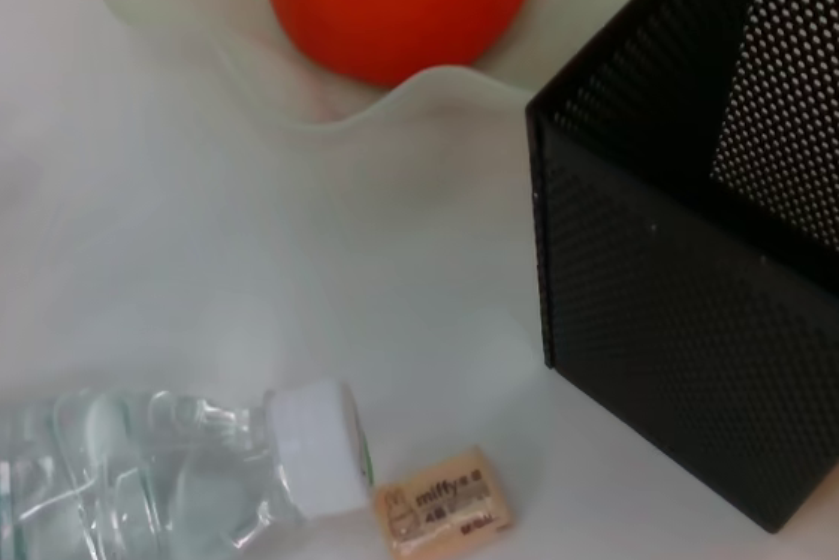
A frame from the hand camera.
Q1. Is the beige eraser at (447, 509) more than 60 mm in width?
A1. no

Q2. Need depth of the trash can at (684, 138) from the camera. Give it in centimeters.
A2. 22 cm

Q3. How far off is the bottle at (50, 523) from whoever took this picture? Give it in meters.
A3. 0.20 m

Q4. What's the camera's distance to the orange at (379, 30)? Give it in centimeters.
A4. 27 cm

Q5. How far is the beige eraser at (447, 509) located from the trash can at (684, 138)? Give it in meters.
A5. 0.11 m

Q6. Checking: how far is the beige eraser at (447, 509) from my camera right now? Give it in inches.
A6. 9 in

